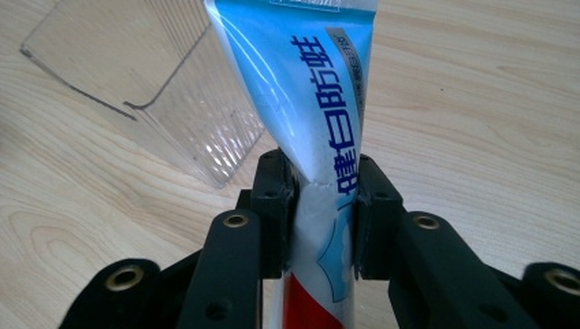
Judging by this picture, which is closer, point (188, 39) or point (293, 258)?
point (293, 258)

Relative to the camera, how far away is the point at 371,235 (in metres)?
0.078

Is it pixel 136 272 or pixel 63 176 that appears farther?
pixel 63 176

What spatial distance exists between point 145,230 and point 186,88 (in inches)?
5.00

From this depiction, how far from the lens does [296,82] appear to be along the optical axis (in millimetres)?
74

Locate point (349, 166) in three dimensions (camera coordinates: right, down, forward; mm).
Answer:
(16, 1, 80)

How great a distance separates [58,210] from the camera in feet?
0.789

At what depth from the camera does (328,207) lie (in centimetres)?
7.9

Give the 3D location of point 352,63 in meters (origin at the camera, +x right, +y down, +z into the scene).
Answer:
(0.017, -0.027, 0.079)

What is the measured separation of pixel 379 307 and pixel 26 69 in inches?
16.91

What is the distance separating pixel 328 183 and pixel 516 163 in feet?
0.636

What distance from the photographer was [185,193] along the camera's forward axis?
23.0cm

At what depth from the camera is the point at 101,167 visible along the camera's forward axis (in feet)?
0.833

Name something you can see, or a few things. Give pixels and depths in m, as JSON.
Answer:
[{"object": "box", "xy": [137, 67], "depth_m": 0.233}]

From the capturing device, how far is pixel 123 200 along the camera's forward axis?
235 mm

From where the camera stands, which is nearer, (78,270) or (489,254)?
(489,254)

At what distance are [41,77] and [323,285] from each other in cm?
39.1

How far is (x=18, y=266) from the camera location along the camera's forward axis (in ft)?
0.730
